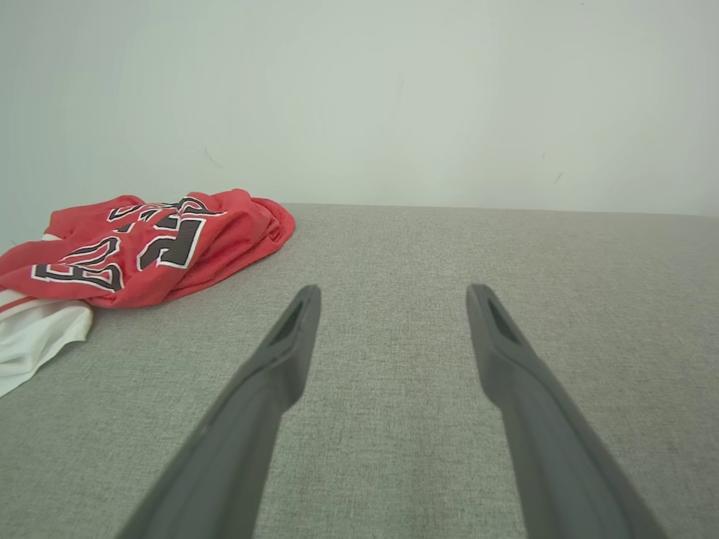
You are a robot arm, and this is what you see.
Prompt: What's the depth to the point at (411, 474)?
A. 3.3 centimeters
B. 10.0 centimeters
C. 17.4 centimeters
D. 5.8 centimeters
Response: C

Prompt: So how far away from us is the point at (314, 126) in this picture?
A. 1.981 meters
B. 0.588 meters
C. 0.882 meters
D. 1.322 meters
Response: B

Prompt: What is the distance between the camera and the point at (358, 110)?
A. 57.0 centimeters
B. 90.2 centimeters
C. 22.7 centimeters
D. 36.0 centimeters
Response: A

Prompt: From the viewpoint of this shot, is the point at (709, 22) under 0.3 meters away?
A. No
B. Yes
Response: A

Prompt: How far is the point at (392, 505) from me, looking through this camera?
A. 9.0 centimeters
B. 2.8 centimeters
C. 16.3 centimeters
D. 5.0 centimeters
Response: C

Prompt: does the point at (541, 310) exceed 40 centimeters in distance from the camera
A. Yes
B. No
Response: B

